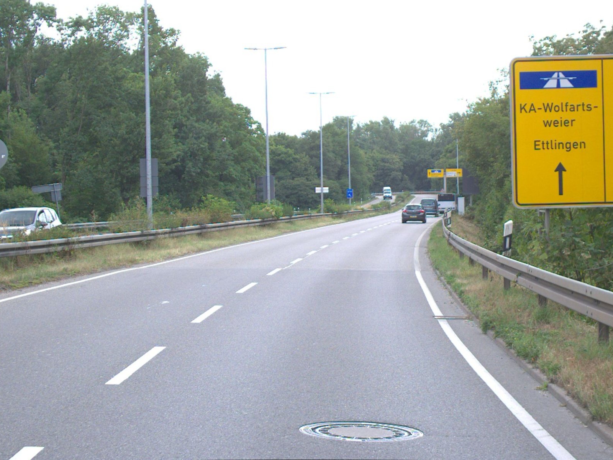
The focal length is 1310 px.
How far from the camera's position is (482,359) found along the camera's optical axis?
13915 mm

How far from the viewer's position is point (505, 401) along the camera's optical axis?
10860 millimetres

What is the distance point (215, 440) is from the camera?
8.85 metres

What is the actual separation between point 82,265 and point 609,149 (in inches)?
533

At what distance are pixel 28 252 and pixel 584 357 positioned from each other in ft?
61.6

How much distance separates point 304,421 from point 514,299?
1042 cm

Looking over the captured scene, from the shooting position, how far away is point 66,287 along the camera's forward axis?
24.3 m

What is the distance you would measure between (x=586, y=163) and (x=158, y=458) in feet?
42.3

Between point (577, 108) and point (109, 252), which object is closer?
point (577, 108)

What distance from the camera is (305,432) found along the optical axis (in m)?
9.21

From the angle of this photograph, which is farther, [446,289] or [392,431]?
[446,289]

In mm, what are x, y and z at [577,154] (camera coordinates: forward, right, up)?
(19722, 4068, 1127)

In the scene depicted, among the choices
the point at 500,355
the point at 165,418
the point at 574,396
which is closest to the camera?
the point at 165,418

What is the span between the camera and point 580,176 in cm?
1976

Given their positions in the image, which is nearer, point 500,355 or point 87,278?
point 500,355

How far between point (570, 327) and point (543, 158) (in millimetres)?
4976

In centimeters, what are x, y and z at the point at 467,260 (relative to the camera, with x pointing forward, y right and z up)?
(3222, 396, -73)

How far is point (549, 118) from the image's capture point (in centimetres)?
1974

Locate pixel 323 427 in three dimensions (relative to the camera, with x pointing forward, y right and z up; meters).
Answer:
(9.44, 0.13, -1.41)

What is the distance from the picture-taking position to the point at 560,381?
37.3 ft

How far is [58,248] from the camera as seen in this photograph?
31.2m

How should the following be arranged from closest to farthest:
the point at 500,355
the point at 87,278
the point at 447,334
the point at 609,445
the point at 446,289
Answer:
the point at 609,445, the point at 500,355, the point at 447,334, the point at 446,289, the point at 87,278

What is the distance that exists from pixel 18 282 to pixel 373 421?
49.7 ft
